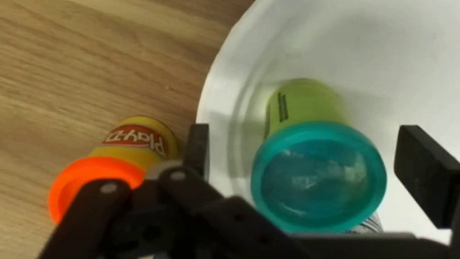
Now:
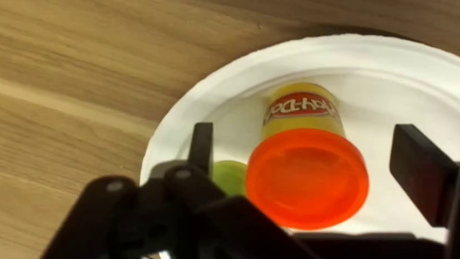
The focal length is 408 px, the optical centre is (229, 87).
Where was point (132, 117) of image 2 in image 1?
[189, 17]
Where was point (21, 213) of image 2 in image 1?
[33, 157]
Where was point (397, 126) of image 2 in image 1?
on the gripper
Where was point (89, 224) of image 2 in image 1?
on the gripper
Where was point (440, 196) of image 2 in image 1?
on the gripper
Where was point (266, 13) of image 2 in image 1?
out of view
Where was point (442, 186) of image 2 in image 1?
on the gripper
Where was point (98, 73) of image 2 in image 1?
out of view
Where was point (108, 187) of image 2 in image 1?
on the gripper
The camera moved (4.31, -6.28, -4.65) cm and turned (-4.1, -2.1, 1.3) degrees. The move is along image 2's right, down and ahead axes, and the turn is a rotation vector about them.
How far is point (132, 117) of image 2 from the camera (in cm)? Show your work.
Same point in image 1: (189, 17)
Lens distortion: small
Without the rotation = (189, 17) rotated by (4.1, 2.1, -1.3) degrees = (202, -12)
Disparity in y = -12 - 117 = -129 px
Pixels from centre = -12 - 87 = -99 px
Depth = (focal length * move down - pixels from centre * move ahead) / disparity = (408 * (-6.28) - (-99) * (-4.65)) / (-129) = (-2562.24 - 460.35) / (-129) = -3022.59 / (-129) = 23.4 cm
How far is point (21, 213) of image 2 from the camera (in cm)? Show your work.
Same point in image 1: (33, 157)
Lens distortion: small
Without the rotation = (33, 157) rotated by (4.1, 2.1, -1.3) degrees = (54, 130)
Disparity in y = 130 - 213 = -83 px
Pixels from centre = 130 - 87 = 43 px
Depth = (focal length * move down - pixels from centre * move ahead) / disparity = (408 * (-6.28) - 43 * (-4.65)) / (-83) = (-2562.24 - (-199.95)) / (-83) = -2362.29 / (-83) = 28.5 cm
